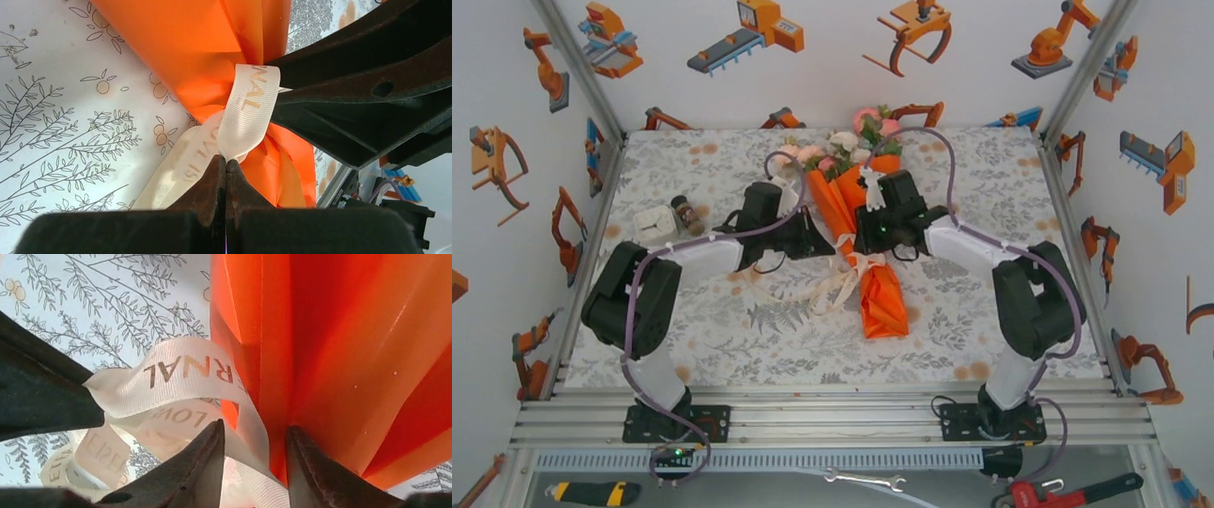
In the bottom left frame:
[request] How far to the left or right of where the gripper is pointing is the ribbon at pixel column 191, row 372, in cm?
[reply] left by 2
